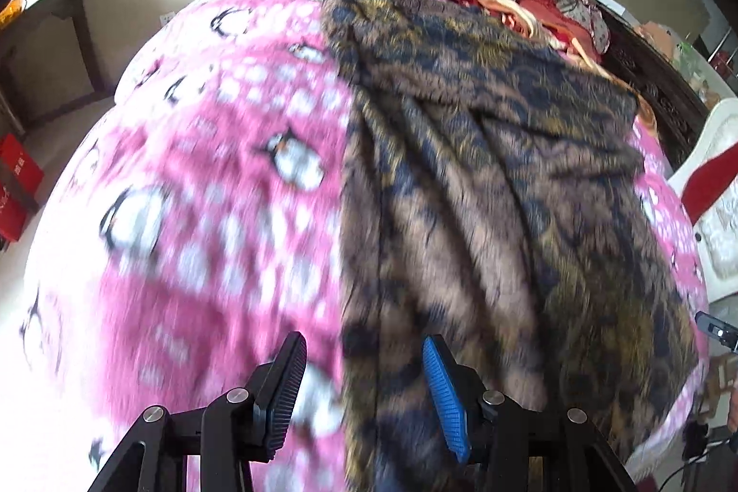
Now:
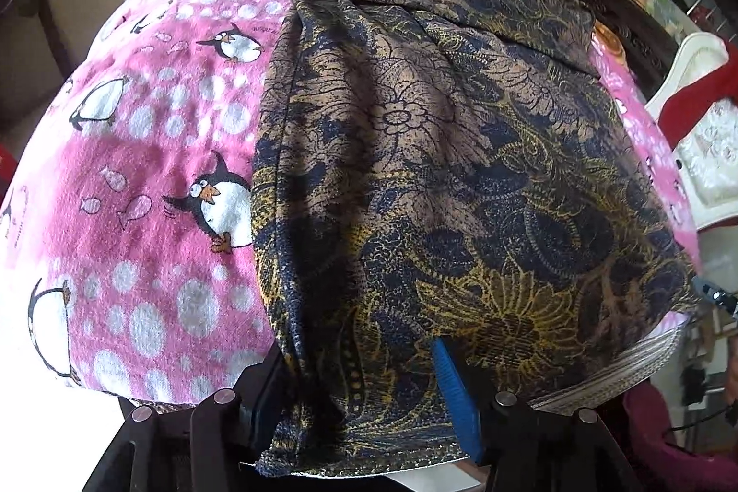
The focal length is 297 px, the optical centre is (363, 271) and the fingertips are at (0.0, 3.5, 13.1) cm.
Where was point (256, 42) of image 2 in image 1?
[317, 156]
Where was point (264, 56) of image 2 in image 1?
[328, 182]
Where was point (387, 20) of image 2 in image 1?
[454, 133]
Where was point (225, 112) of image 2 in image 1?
[290, 269]
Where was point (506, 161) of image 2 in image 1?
[550, 316]
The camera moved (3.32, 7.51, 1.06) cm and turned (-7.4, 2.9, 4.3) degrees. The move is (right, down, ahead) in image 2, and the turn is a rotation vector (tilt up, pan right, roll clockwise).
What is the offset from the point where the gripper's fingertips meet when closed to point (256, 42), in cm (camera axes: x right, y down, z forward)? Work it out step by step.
Match in image 1: (317, 156)
Lens distortion: too large to triangulate
Estimated depth ~ 16.1 cm
Right of the camera ~ -8.0 cm
Down from the camera ~ -17.1 cm
From the fingertips = (right, down, depth) - fingertips = (-8.0, -17.1, 16.1) - (0.0, 3.5, 13.1) = (-8.0, -20.6, 3.0) cm
Between the fingers? no
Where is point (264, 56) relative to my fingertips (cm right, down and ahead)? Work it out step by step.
Match in image 1: (328, 182)
Lens distortion: too large to triangulate
Estimated depth ~ 15.9 cm
Right of the camera ~ -7.0 cm
Down from the camera ~ -15.1 cm
From the fingertips = (right, down, depth) - fingertips = (-7.0, -15.1, 15.9) - (0.0, 3.5, 13.1) = (-7.0, -18.6, 2.8) cm
Between the fingers? no
